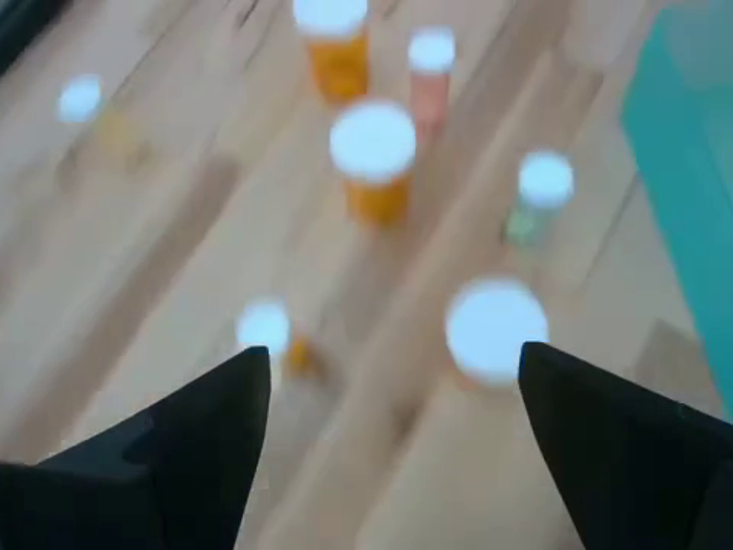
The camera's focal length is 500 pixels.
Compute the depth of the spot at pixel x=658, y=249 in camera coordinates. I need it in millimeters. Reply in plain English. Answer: Around 300 mm.
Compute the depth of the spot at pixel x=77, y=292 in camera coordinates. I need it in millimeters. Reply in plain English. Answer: Around 319 mm.
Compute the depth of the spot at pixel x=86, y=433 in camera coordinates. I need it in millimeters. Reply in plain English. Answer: Around 291 mm.
